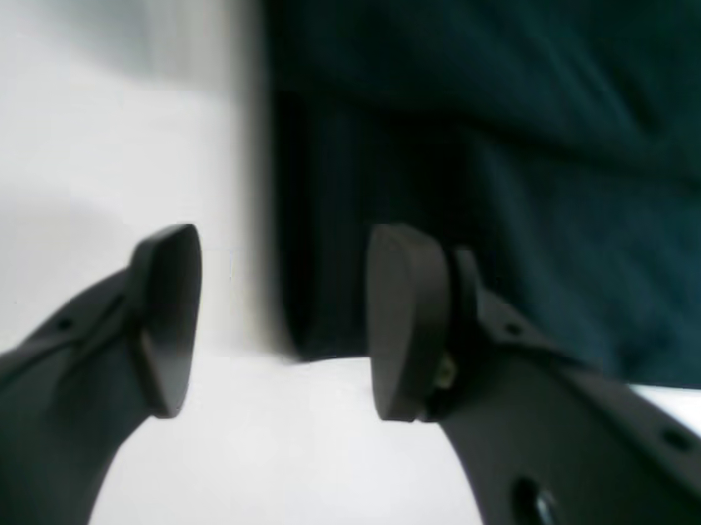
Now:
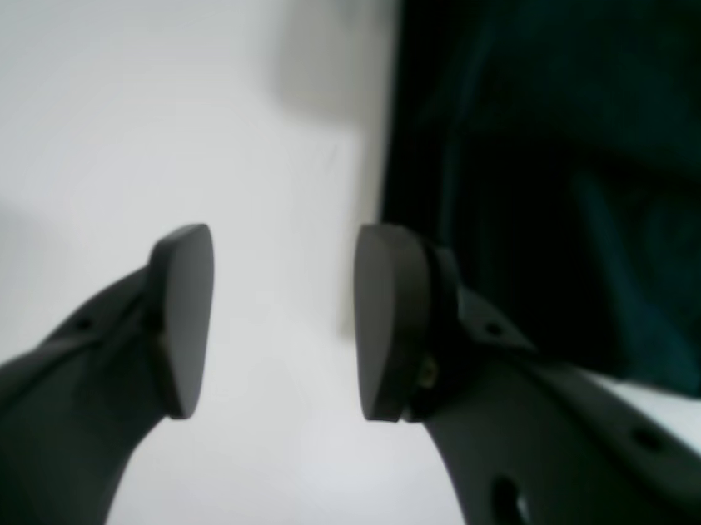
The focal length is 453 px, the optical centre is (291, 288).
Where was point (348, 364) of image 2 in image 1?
[199, 383]
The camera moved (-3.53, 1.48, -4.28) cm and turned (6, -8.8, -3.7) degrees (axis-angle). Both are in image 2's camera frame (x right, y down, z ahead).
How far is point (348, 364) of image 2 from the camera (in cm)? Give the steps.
Same point in image 1: (199, 383)
Lens distortion: small
Corrected for the turn = (199, 383) rotated by (-6, 8.8, 3.7) degrees = (261, 427)
Disparity in x = 261 − 348 = -87 px
Pixels from centre = 261 − 291 = -30 px
Depth = (focal length × move right − pixels from centre × move ahead) ÷ disparity = (453 × (-3.53) − (-30) × (-4.28)) ÷ (-87) = (-1599.09 − 128.4) ÷ (-87) = -1727.49 ÷ (-87) = 19.9 cm
